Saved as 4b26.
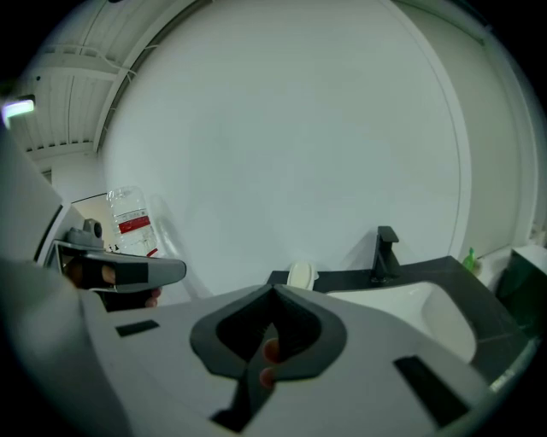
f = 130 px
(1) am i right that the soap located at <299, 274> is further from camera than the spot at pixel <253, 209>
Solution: No.
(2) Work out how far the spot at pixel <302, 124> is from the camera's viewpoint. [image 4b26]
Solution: Approx. 325 millimetres.
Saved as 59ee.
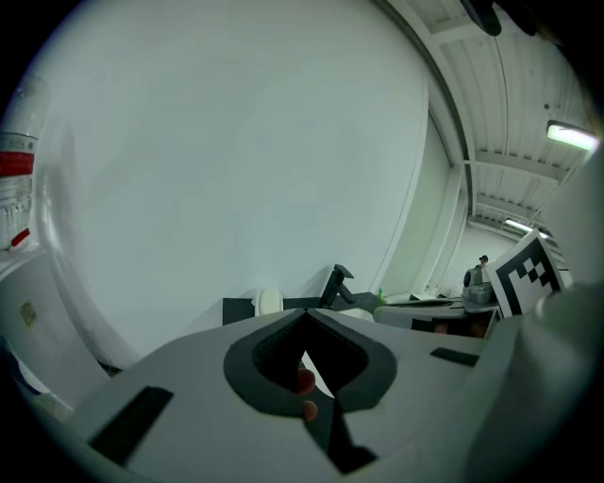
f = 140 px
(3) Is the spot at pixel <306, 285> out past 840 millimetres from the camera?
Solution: No.
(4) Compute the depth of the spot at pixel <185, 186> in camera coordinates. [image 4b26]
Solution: Approx. 523 millimetres.
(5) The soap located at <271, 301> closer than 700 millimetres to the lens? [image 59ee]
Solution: Yes.
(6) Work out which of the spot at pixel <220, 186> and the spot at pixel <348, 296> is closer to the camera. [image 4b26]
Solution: The spot at pixel <348, 296>.
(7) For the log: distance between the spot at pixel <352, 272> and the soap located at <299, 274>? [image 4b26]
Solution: Approx. 199 millimetres.
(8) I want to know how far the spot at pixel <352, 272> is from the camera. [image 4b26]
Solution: Approx. 398 millimetres.
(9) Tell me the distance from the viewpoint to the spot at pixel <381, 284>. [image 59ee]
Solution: Approx. 1161 millimetres.
